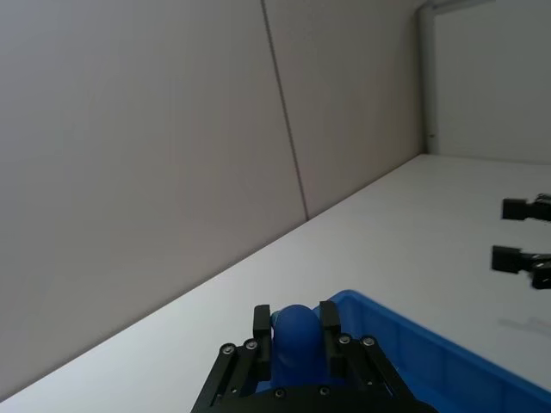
lens-to-point x=115, y=320 distance (inches)	19.5
point x=219, y=95-point x=119, y=95 closer to camera	point x=119, y=95
depth reading for point x=293, y=84 (inches)	24.1
depth at point x=26, y=169 (inches)	15.5
Euclidean point x=115, y=320–point x=26, y=169 (inches)	9.6
point x=490, y=390/point x=42, y=379 closer to camera	point x=490, y=390
point-to-point distance point x=42, y=379–point x=293, y=84 (inches)	23.0
